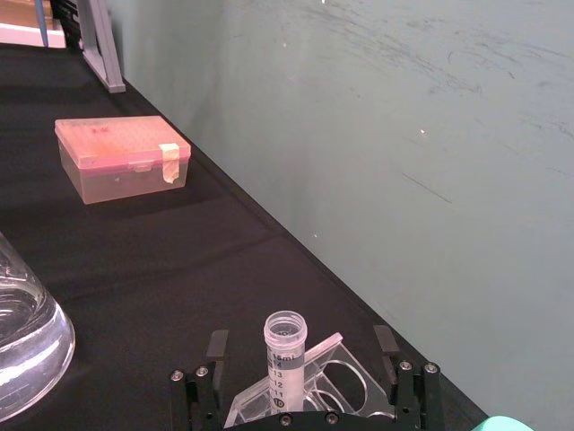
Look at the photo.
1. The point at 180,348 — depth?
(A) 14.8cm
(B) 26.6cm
(B)
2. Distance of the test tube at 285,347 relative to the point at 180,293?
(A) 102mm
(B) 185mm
(B)
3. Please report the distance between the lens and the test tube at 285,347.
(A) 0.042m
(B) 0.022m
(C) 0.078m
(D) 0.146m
(D)
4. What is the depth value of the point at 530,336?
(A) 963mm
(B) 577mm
(B)
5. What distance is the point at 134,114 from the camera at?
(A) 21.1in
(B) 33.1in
(A)
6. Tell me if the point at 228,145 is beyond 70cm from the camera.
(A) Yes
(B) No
(A)
